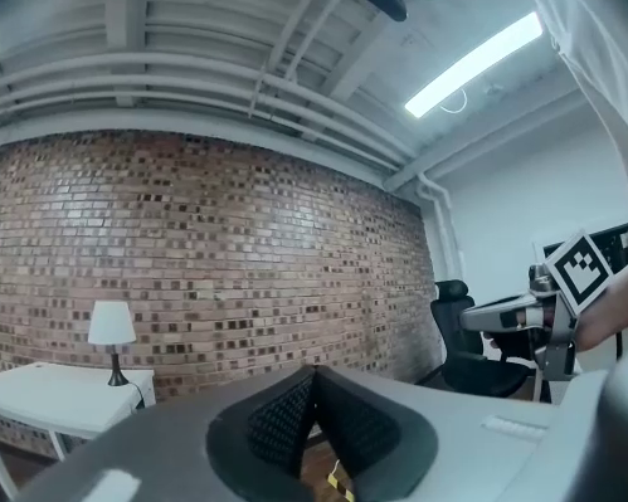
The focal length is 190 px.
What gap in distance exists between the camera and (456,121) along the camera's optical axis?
5.884ft

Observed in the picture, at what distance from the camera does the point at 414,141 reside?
2.191 m

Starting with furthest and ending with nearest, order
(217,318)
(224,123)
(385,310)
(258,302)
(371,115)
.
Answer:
(371,115), (385,310), (224,123), (258,302), (217,318)

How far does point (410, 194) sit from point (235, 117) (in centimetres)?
228.7

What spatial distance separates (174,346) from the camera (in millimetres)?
823

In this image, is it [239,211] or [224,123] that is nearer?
[239,211]

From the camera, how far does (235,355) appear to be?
973mm

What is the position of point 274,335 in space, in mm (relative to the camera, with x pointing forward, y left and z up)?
(1130, 252, -539)

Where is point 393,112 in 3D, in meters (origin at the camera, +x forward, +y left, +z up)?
(1.810, -0.867, 1.557)

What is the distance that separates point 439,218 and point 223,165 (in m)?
2.433

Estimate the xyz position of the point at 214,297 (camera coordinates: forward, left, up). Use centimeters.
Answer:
(101.9, 58.6, -26.5)

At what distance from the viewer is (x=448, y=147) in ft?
5.418

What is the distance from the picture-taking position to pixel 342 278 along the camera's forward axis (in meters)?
1.537

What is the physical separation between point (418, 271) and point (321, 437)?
2042mm

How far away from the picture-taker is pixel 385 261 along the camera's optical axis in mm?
1886

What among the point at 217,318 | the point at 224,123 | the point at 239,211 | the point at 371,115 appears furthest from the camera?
the point at 371,115

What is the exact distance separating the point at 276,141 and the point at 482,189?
2417 mm

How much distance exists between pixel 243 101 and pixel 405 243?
2180 millimetres

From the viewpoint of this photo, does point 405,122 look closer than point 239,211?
No

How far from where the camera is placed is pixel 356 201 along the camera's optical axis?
6.284 ft

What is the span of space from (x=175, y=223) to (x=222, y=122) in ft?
3.223

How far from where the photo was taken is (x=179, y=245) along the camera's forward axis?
0.995 m

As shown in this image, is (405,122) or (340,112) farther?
(405,122)
